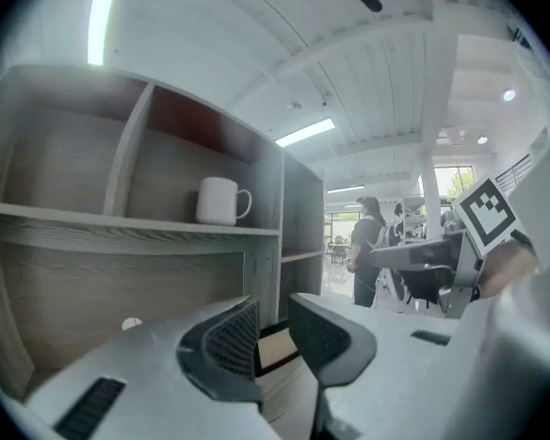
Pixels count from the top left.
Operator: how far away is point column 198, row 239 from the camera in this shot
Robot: 11.7 inches
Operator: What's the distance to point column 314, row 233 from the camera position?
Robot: 21.5 inches
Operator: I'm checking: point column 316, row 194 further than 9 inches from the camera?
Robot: yes
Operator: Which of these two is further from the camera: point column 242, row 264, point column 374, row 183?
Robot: point column 374, row 183
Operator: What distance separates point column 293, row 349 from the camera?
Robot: 12.8 inches
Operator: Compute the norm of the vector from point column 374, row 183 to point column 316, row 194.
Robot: 175.5 inches
